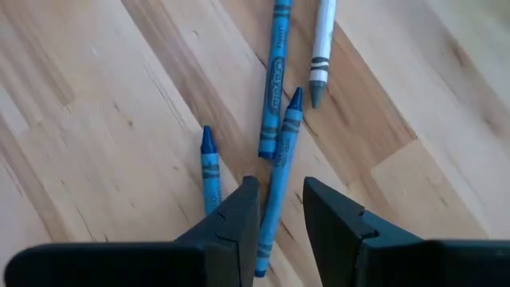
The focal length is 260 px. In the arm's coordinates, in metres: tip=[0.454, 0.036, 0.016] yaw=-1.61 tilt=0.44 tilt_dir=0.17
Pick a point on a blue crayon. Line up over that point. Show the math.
Blue crayon: at (292, 119)
Where the gripper would land: (285, 183)
Offset right in the image: about 0.004 m
Offset up in the image: about 0.031 m
Image right, in the arm's axes = (cos(yaw), sin(yaw)) = (cos(-1.61), sin(-1.61)) = (-0.039, -0.999)
Image up, in the arm's axes = (-sin(yaw), cos(yaw)) = (0.999, -0.039)
Move = offset right * image right + offset up * image up = 0.004 * (-0.039, -0.999) + 0.031 * (0.999, -0.039) = (0.031, -0.005) m
New position = tip + move = (0.454, 0.036) + (0.031, -0.005) = (0.485, 0.031) m
Distance to move = sqrt(0.031^2 + (-0.005)^2) = 0.031 m
Lined up to begin with (within 0.02 m)? 0.031 >= 0.02, so no
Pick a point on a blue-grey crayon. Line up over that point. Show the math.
Blue-grey crayon: at (208, 148)
Where the gripper would land: (285, 183)
Offset right in the image: about -0.038 m
Offset up in the image: about 0.017 m
Image right, in the arm's axes = (cos(yaw), sin(yaw)) = (cos(-1.61), sin(-1.61)) = (-0.039, -0.999)
Image up, in the arm's axes = (-sin(yaw), cos(yaw)) = (0.999, -0.039)
Move = offset right * image right + offset up * image up = -0.038 * (-0.039, -0.999) + 0.017 * (0.999, -0.039) = (0.018, 0.037) m
New position = tip + move = (0.454, 0.036) + (0.018, 0.037) = (0.472, 0.073) m
Distance to move = sqrt(0.018^2 + 0.037^2) = 0.041 m
Lined up to begin with (within 0.02 m)? 0.041 >= 0.02, so no
